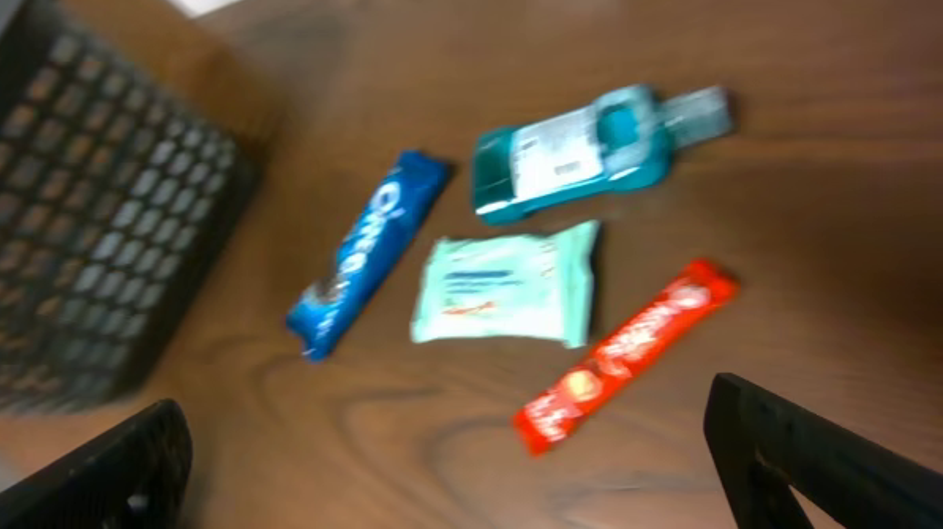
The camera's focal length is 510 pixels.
If a cord tied at the lens exactly reached the blue Oreo pack, would it be too short for the red snack bar?
(A) no
(B) yes
Answer: A
Which of the blue Oreo pack or the red snack bar does not have the other one to its left, from the camera's view?
(A) the blue Oreo pack
(B) the red snack bar
Answer: A
If columns are counted from the image's left edge, is the blue Oreo pack's column number minus the pale green soft packet at (506,286)'s positive or negative?
(A) positive
(B) negative
Answer: B
Starting a slow upward pan at the bottom of the picture, which would a viewer see before the other: the red snack bar or the bottle at (597,150)?
(A) the red snack bar
(B) the bottle
Answer: A
From the camera's viewpoint, should the pale green soft packet at (506,286) be moved right or left to close the sideways gap to the red snack bar?
(A) left
(B) right
Answer: B
